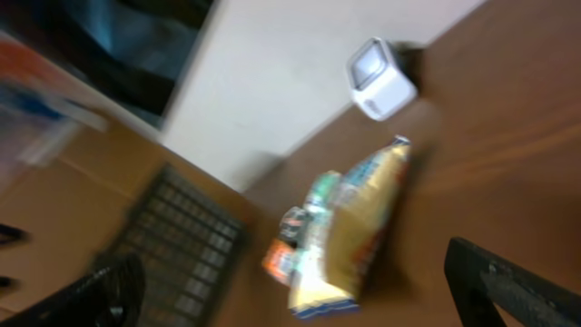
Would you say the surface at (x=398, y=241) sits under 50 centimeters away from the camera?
Yep.
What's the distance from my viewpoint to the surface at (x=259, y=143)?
About 89.1 centimeters.
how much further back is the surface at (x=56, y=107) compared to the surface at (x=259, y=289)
About 29.1 centimeters.
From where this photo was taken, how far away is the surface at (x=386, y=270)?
About 31.9 centimeters.
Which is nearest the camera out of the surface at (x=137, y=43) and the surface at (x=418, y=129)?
The surface at (x=418, y=129).
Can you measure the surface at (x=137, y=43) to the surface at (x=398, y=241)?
About 76.5 centimeters.
